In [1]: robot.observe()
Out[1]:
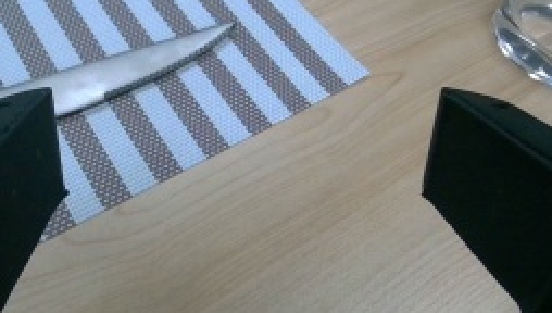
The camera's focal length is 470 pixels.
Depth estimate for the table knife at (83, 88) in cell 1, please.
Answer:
188 mm from the camera.
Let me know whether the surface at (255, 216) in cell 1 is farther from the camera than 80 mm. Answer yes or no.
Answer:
Yes
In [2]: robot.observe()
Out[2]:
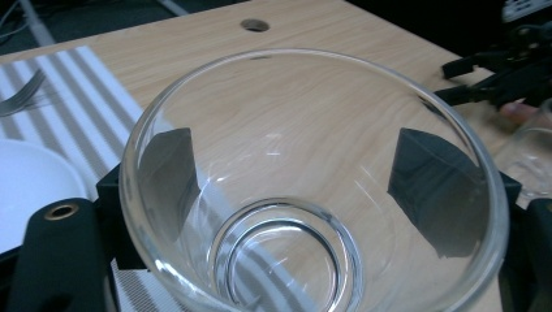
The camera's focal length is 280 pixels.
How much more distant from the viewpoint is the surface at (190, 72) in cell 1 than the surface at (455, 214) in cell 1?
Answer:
Around 115 mm deeper.
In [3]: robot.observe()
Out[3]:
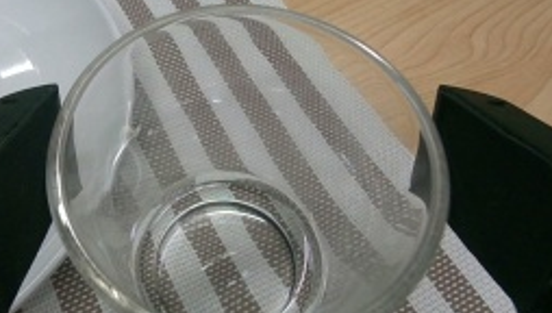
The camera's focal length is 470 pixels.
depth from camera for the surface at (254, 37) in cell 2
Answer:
That's 442 mm.
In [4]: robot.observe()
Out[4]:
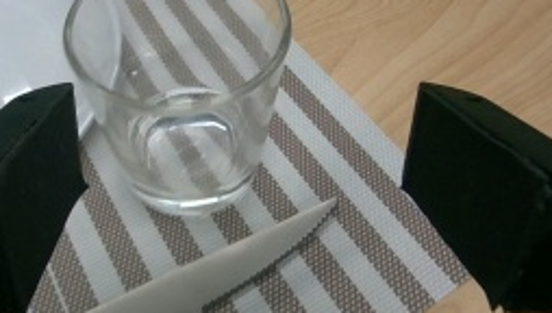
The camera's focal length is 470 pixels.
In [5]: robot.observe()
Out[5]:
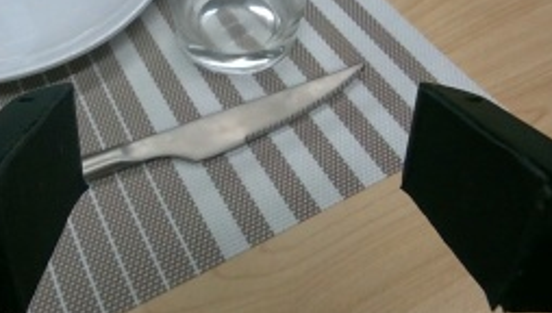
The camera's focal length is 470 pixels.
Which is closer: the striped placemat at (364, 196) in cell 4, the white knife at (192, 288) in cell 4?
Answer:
It looks like the white knife is nearer.
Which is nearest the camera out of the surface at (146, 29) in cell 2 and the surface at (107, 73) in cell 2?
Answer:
The surface at (107, 73) in cell 2, I think.
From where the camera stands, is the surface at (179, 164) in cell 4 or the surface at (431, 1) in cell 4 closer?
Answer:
Closer: the surface at (179, 164) in cell 4
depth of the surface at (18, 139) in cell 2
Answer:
Roughly 261 mm from the viewpoint.
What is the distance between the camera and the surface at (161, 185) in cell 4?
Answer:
That's 174 mm.
